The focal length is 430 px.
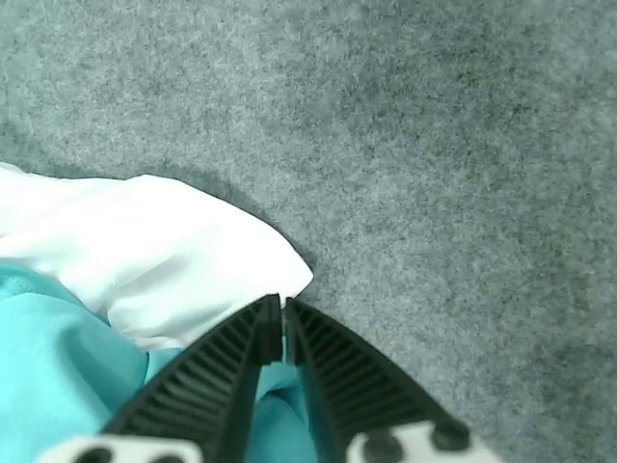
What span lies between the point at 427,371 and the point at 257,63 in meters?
0.18

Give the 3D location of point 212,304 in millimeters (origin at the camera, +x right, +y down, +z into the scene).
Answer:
(-48, 36, 219)

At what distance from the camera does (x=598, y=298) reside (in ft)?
0.71

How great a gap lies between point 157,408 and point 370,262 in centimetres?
15.2

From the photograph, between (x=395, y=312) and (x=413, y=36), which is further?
(x=395, y=312)

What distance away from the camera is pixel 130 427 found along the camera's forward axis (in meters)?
0.08

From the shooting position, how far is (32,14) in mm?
218

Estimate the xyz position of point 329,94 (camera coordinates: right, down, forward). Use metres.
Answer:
(0.011, -0.067, 0.211)

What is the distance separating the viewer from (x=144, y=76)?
218mm

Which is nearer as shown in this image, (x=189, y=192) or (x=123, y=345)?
(x=123, y=345)

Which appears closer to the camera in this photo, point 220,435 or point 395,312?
point 220,435

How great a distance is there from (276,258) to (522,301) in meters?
0.12

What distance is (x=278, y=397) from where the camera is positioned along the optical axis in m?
0.20

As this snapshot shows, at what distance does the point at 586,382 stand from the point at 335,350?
0.18 metres

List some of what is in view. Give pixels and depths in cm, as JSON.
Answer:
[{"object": "white shirt", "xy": [146, 242], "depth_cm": 21.6}]

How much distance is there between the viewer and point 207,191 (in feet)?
0.74

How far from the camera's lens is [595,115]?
0.665 feet

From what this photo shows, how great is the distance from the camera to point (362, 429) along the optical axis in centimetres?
8.1
